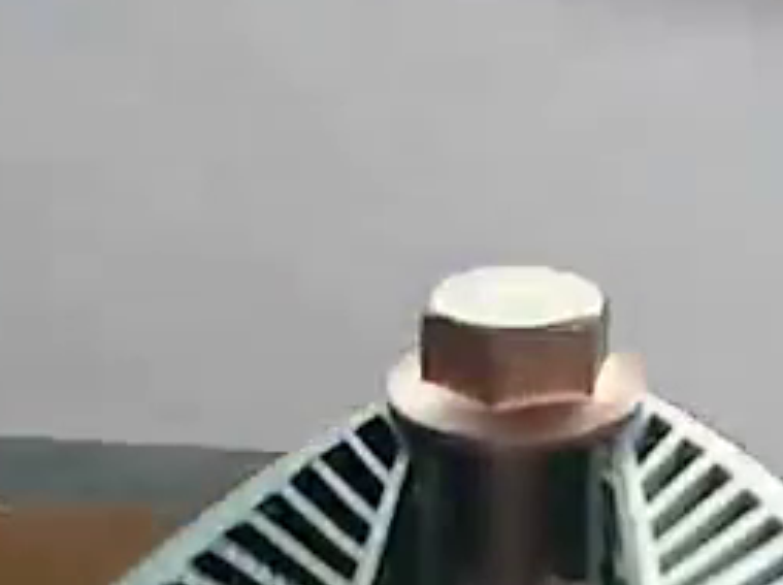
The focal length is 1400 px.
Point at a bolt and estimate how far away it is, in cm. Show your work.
Location: (518, 335)
Endpoints: (422, 337), (605, 337)
Size in pixels = 605 − 422 = 183 px
Actual size ≈ 1.5 cm
Distance = focal length × actual size / size in pixels = 1400 × 1.5 / 183 = 11.5 cm
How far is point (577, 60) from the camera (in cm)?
48.5
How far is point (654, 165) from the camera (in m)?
0.52
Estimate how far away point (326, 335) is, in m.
0.51
